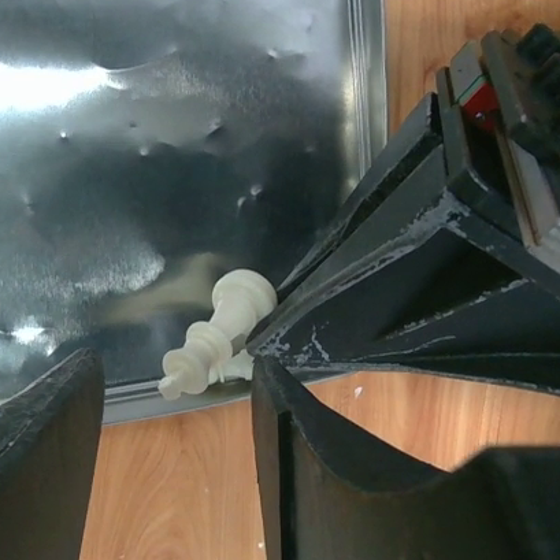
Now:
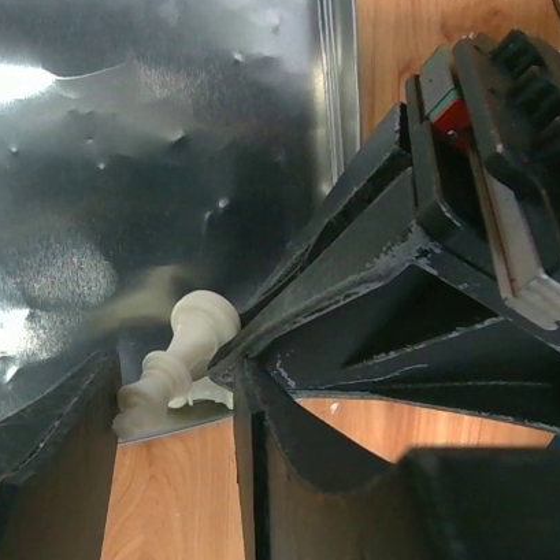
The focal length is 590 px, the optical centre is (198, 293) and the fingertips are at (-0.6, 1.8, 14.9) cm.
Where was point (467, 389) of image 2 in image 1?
[493, 360]
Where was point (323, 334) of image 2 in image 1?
[358, 305]
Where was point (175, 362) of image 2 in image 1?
[217, 332]
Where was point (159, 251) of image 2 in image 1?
[196, 234]
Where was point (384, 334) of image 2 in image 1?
[414, 303]
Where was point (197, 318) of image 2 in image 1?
[237, 294]
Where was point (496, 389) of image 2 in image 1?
[521, 360]
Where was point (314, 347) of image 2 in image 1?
[348, 318]
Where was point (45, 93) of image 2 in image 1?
[94, 84]
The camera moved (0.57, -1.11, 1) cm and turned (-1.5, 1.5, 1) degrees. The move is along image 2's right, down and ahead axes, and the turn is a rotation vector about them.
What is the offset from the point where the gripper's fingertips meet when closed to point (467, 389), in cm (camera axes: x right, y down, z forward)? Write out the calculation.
Same point in image 1: (493, 360)
Lens distortion: small
Corrected for the turn = (493, 360) rotated by (1.5, -1.5, -1) degrees = (474, 339)
Shift in y = 339 - 389 = -50 px
Pixels from centre = 339 - 293 = 46 px
Depth = (focal length · move down - pixels from centre · move ahead) / shift = (590 · (-1.11) - 46 · 1) / (-50) = (-654.9 - 46) / (-50) = -700.9 / (-50) = 14.0 cm
Right of the camera = (x - centre x) · depth / focal length = (467 - 198) · 14.0 / 590 = 6.4 cm
Down from the camera = (y - centre y) · depth / focal length = (389 - 293) · 14.0 / 590 = 2.3 cm
Offset = (right, down, depth) - fingertips = (6.4, 2.3, 14.0) - (-0.6, 1.8, 14.9) = (7.0, 0.5, -0.9) cm
Would closing now pinch that exact spot? no
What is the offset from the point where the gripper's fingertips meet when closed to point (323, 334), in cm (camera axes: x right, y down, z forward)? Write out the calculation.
Same point in image 1: (358, 305)
Lens distortion: small
Corrected for the turn = (358, 305) rotated by (1.5, -1.5, -1) degrees = (342, 287)
Shift in y = 287 - 334 = -47 px
Pixels from centre = 287 - 293 = -6 px
Depth = (focal length · move down - pixels from centre · move ahead) / shift = (590 · (-1.11) - (-6) · 1) / (-47) = (-654.9 - (-6)) / (-47) = -648.9 / (-47) = 13.8 cm
Right of the camera = (x - centre x) · depth / focal length = (323 - 198) · 13.8 / 590 = 2.9 cm
Down from the camera = (y - centre y) · depth / focal length = (334 - 293) · 13.8 / 590 = 1.0 cm
Offset = (right, down, depth) - fingertips = (2.9, 1.0, 13.8) - (-0.6, 1.8, 14.9) = (3.5, -0.8, -1.1) cm
Would closing now pinch that exact spot? maybe
